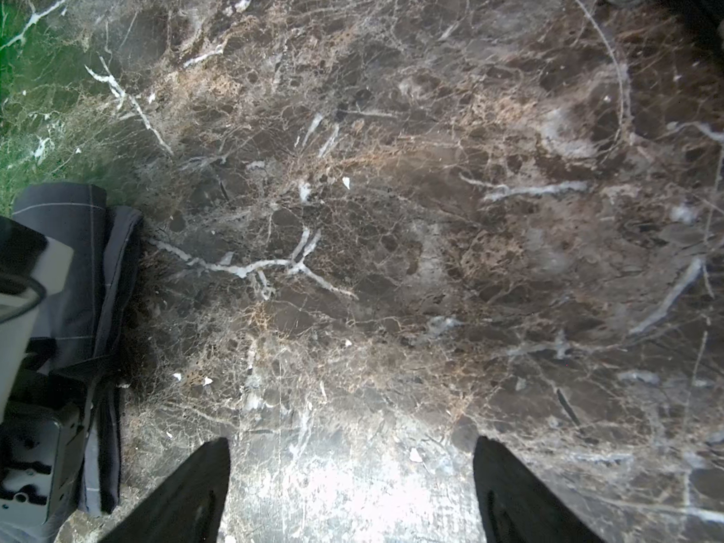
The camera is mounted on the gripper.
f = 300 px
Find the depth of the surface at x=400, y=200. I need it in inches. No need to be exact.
7 inches.
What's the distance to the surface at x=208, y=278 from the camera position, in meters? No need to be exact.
0.23 meters.
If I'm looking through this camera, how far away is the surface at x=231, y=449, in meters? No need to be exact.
0.20 meters.
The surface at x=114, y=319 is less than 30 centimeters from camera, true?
Yes.
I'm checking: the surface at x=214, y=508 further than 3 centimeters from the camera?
Yes.
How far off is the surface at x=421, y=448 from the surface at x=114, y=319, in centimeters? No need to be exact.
24 centimeters.
